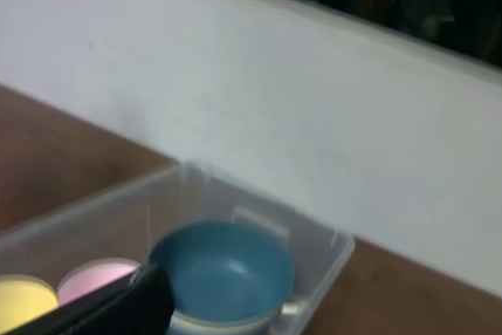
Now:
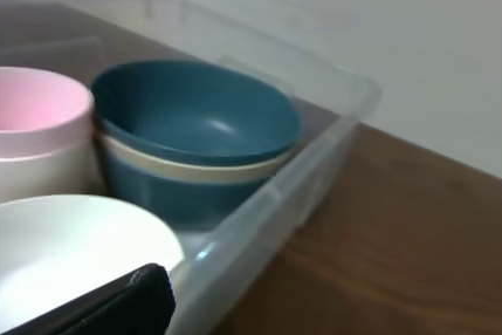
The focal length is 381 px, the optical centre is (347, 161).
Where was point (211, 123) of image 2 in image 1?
[231, 268]
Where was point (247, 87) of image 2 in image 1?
[256, 239]
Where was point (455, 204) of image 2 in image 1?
[422, 314]
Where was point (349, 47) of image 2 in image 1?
[337, 177]
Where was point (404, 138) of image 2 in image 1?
[384, 247]
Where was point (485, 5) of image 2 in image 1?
[442, 153]
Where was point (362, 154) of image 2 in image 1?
[347, 267]
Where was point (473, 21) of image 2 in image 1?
[434, 164]
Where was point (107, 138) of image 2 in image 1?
hidden
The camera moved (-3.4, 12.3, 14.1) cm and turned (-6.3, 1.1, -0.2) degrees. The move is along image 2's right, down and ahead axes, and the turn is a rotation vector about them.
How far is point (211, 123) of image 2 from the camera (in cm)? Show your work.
Same point in image 1: (231, 268)
Lens distortion: small
Without the rotation = (231, 268) rotated by (6.3, -1.1, 0.2) degrees = (226, 224)
Disparity in y = 224 - 123 = 101 px
Pixels from centre = 224 - 161 = 63 px
Depth = (focal length × move down - pixels from centre × move ahead) / disparity = (381 × 12.3 - 63 × 14.1) / 101 = (4686.3 - 888.3) / 101 = 3798 / 101 = 37.6 cm
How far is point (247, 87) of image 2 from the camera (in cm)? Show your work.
Same point in image 1: (256, 239)
Lens distortion: small
Without the rotation = (256, 239) rotated by (6.3, -1.1, 0.2) degrees = (250, 196)
Disparity in y = 196 - 87 = 109 px
Pixels from centre = 196 - 161 = 35 px
Depth = (focal length × move down - pixels from centre × move ahead) / disparity = (381 × 12.3 - 35 × 14.1) / 109 = (4686.3 - 493.5) / 109 = 4192.8 / 109 = 38.5 cm
